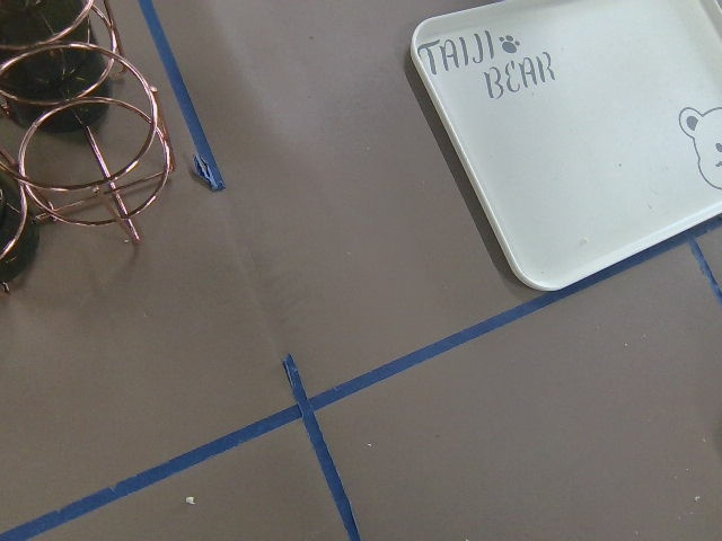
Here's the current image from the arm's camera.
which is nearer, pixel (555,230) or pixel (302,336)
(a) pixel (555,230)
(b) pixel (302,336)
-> b
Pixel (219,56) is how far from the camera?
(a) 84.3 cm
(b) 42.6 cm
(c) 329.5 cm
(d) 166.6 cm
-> b
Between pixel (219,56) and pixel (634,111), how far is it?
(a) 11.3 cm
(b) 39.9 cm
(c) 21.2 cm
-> b
